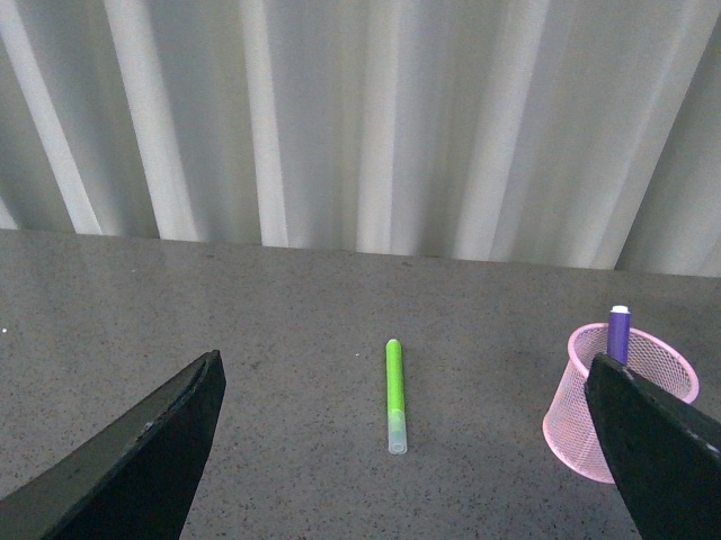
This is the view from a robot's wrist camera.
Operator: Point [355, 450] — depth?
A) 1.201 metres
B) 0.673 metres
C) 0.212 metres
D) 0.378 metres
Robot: D
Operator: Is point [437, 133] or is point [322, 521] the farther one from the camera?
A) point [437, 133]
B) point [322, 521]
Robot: A
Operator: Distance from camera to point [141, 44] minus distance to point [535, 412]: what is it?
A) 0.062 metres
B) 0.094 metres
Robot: B
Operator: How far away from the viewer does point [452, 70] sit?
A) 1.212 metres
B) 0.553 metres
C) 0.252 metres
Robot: B
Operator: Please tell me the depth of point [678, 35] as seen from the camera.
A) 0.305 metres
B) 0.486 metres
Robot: B
